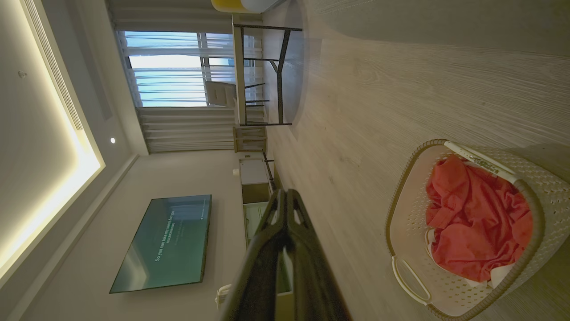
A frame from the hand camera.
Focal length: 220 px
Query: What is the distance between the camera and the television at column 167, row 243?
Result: I'd say 236.0 cm.
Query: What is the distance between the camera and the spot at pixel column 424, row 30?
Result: I'd say 25.0 cm.
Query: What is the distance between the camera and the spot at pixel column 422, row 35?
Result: I'd say 26.7 cm.
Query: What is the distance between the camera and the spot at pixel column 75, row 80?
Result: I'd say 286.3 cm.
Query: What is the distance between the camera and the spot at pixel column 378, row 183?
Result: I'd say 76.8 cm.
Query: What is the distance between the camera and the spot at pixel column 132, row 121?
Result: I'd say 385.1 cm.
